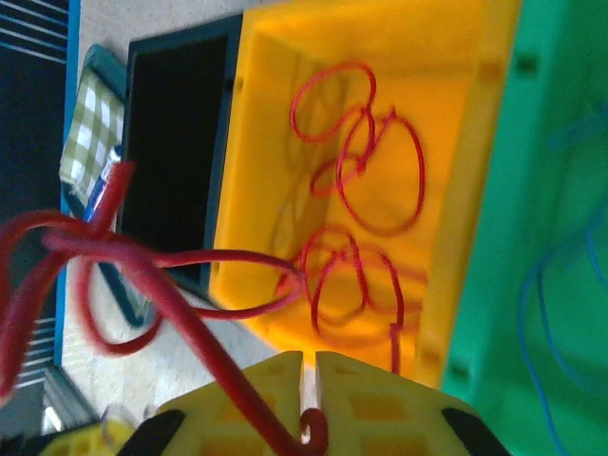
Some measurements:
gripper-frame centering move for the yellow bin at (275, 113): 1.7 centimeters left / 4.3 centimeters up.
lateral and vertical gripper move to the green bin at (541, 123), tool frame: 6.2 centimeters right / 5.4 centimeters up.
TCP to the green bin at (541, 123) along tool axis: 3.3 centimeters.
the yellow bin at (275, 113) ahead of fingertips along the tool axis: 12.7 centimeters.
